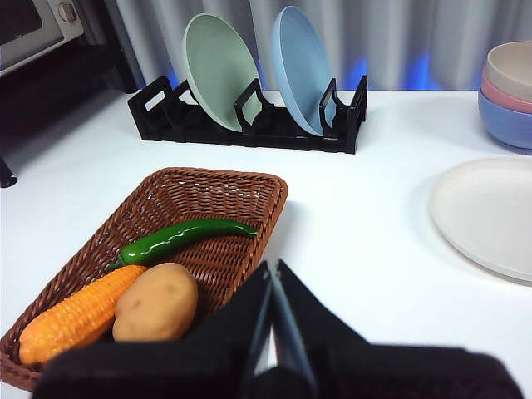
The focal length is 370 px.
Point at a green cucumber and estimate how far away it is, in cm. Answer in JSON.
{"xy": [176, 237], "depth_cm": 43.4}
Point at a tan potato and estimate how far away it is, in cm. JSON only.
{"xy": [156, 302], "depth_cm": 33.0}
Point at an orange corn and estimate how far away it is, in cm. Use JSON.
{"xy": [78, 317], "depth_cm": 32.7}
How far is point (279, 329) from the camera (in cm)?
10.5
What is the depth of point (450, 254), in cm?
41.9
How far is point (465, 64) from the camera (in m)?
0.695
